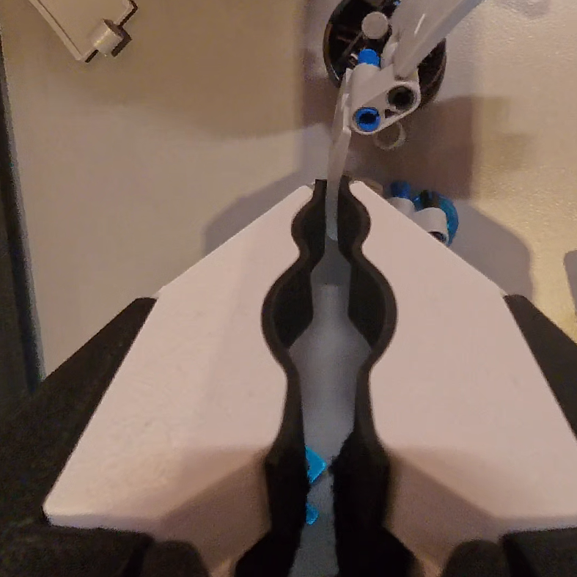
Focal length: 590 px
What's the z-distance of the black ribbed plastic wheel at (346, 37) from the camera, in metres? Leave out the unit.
0.142
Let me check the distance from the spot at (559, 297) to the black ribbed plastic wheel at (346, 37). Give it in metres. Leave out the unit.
0.089
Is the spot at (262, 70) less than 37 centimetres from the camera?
Yep.
